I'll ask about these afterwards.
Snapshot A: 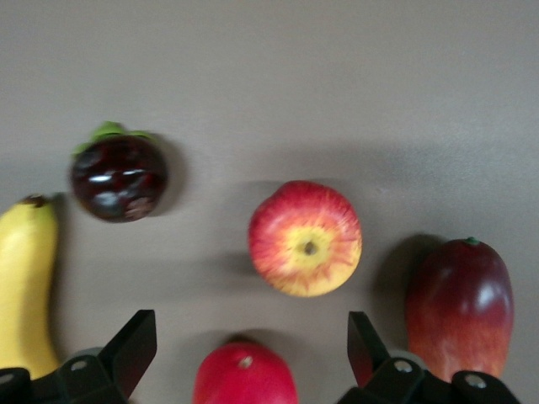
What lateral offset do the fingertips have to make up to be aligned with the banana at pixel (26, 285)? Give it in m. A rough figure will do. 0.16 m to the left
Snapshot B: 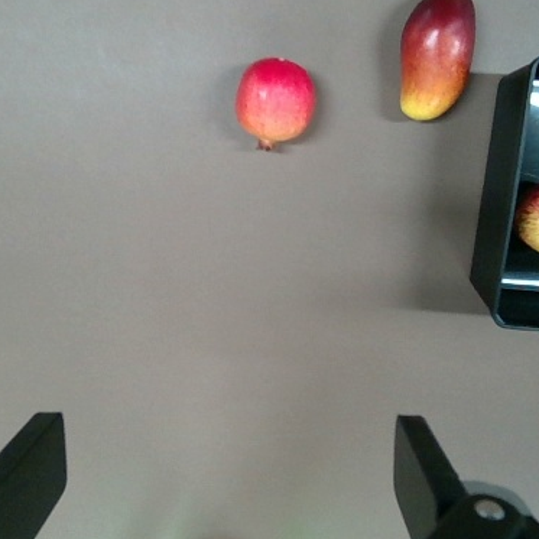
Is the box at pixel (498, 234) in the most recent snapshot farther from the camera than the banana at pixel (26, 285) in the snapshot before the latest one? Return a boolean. True
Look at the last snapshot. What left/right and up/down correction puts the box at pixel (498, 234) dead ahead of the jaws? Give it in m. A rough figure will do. 0.22 m to the right; 0.03 m up
